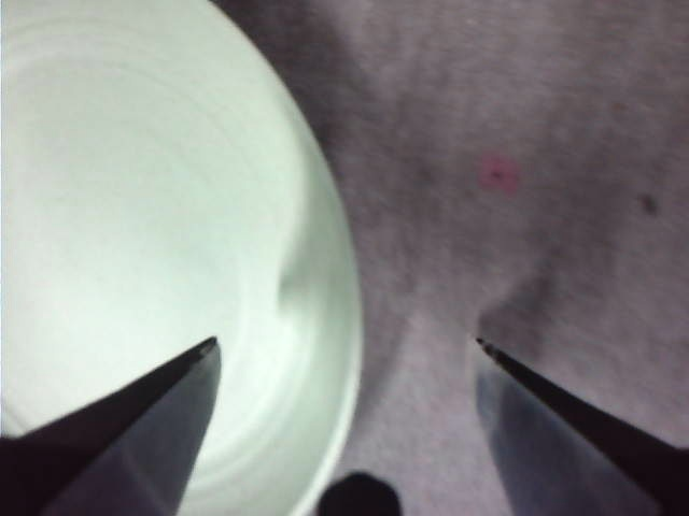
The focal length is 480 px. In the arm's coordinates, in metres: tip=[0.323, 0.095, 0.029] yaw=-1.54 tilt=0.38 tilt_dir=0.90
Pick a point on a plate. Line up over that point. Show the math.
Plate: pixel (173, 217)
Spot straight below the gripper: (370, 331)
Error right in the image: about -0.068 m
Error up in the image: about 0.033 m
Image right, in the arm's axes = (cos(yaw), sin(yaw)) = (cos(-1.54), sin(-1.54)) = (0.031, -1.000)
Image up, in the arm's axes = (-sin(yaw), cos(yaw)) = (1.000, 0.031)
Move = error right * image right + error up * image up = -0.068 * (0.031, -1.000) + 0.033 * (1.000, 0.031) = (0.031, 0.069) m
Target = tip + move = (0.323, 0.095) + (0.031, 0.069) = (0.354, 0.164) m
Length of the move = sqrt(0.031^2 + 0.069^2) = 0.076 m
Lined up before the move (within 0.02 m)? 0.076 >= 0.02, so no
